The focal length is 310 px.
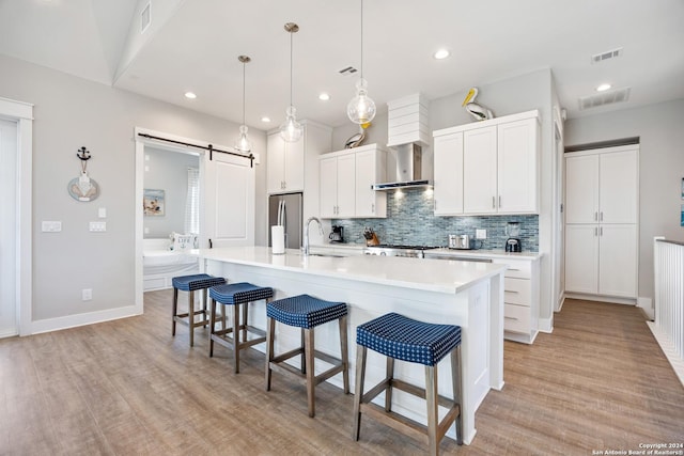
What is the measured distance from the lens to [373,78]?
3701mm

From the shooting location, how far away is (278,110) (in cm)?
471

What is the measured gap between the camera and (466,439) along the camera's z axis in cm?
166

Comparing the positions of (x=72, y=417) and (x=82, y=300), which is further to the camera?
(x=82, y=300)

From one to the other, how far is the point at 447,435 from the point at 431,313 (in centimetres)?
66

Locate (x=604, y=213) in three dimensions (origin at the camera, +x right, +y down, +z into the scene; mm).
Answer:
(3979, -227, 4738)

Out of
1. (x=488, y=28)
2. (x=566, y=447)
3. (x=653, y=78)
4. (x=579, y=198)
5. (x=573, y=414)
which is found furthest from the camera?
(x=579, y=198)

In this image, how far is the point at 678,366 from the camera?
2.52 meters

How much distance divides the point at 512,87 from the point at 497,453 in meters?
3.66

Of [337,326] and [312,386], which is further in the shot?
[337,326]

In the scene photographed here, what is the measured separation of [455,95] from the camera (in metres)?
4.08

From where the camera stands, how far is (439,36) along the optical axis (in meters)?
2.87

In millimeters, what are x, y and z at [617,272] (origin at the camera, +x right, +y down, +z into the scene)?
(4091, 667, 4645)

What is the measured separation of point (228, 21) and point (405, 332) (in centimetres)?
286

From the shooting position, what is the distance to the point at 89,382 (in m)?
2.30

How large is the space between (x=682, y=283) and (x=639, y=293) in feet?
7.62

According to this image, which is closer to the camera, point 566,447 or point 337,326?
point 566,447

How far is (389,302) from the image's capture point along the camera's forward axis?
1933 mm

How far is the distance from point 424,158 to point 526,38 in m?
1.82

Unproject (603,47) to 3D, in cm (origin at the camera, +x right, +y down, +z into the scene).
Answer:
(252, -174, 302)

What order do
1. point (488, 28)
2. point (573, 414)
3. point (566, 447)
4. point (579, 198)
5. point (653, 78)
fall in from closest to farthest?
point (566, 447) < point (573, 414) < point (488, 28) < point (653, 78) < point (579, 198)

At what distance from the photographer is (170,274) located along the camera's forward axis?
5824 mm

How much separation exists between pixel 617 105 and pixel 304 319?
211 inches
